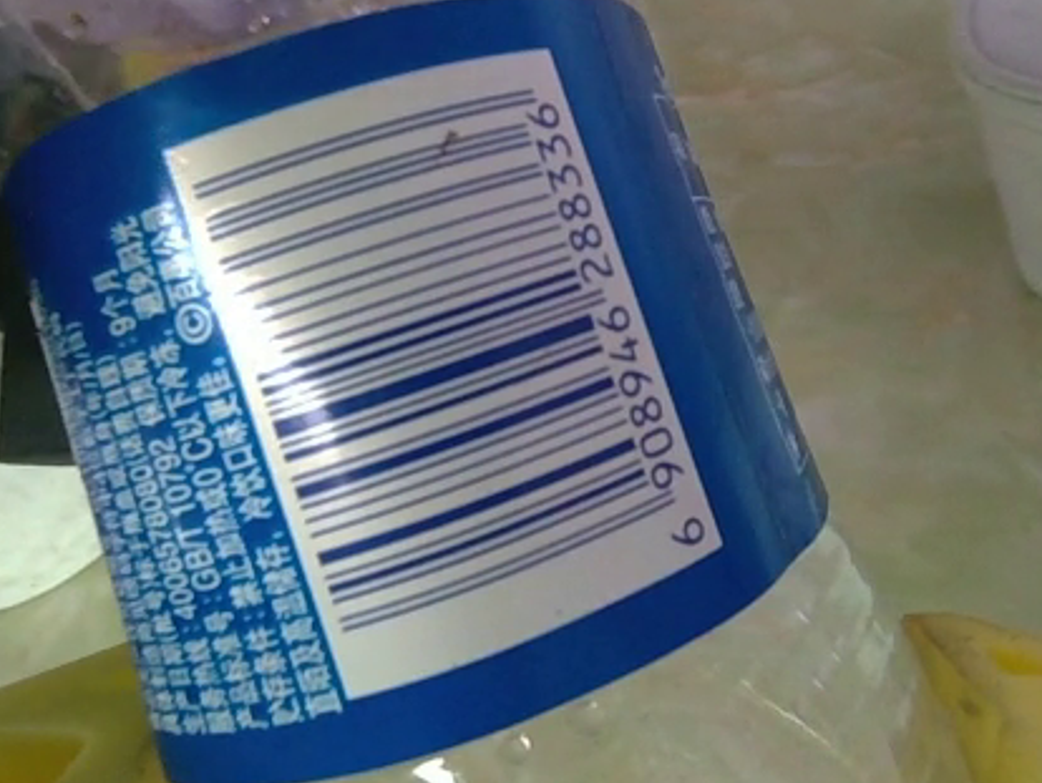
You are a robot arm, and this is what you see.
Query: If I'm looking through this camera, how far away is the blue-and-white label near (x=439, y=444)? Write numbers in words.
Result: six centimetres
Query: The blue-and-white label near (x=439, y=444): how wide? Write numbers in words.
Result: five centimetres
